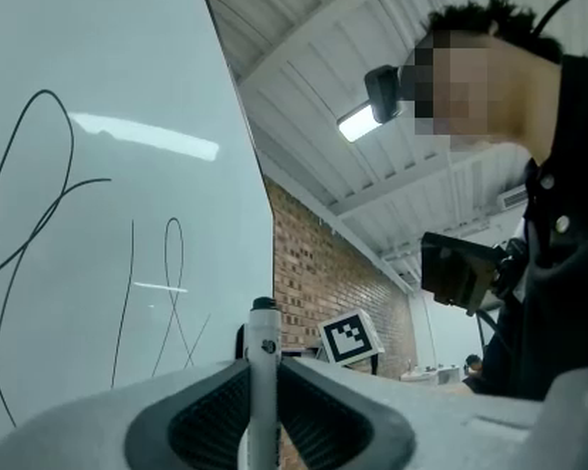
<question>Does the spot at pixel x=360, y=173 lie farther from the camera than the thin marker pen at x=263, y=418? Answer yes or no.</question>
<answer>Yes</answer>
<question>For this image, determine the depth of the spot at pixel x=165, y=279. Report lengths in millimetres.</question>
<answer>164 millimetres</answer>
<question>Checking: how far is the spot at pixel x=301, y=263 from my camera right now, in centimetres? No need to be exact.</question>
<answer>202 centimetres</answer>
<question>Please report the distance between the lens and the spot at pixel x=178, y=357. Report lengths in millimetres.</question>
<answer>161 millimetres</answer>
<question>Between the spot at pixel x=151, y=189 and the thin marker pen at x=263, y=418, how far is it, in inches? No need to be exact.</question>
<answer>7 inches</answer>
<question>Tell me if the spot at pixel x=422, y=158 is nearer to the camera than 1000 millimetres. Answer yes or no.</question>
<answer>No</answer>
